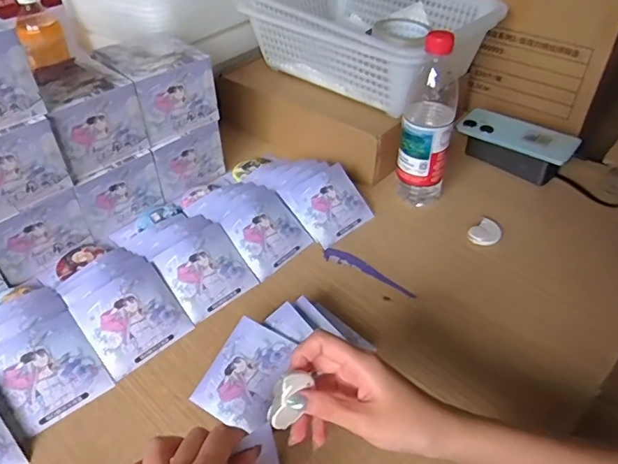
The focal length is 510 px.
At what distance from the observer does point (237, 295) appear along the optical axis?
572 mm

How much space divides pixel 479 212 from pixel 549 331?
7.55 inches

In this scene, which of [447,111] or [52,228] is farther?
[447,111]

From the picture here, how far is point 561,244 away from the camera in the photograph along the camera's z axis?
63.5 centimetres

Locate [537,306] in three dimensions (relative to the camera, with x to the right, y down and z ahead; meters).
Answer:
(0.253, 0.082, 0.562)

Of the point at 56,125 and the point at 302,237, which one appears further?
the point at 302,237

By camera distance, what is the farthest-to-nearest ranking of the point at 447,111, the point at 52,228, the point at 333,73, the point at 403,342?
the point at 333,73
the point at 447,111
the point at 52,228
the point at 403,342

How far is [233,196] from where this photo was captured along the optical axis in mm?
646

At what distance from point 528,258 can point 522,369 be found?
15.7cm

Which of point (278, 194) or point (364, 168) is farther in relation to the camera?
point (364, 168)

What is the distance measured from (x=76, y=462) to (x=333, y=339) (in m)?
0.260

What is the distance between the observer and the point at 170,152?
663 millimetres

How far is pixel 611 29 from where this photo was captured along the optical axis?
0.690m

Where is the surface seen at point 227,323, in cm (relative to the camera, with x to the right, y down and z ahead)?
(-8.7, 9.9, 54.6)

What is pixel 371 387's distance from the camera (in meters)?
0.358

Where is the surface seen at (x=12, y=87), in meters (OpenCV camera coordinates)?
(-0.285, -0.139, 0.489)

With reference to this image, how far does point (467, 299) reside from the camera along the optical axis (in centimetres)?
56.7

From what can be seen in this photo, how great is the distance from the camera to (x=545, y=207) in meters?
0.680

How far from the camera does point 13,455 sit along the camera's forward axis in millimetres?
431

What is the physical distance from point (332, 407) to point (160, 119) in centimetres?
42.8

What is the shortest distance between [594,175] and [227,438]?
24.13 inches

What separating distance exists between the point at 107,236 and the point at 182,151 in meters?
0.146

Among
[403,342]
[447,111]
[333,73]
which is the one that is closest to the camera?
[403,342]
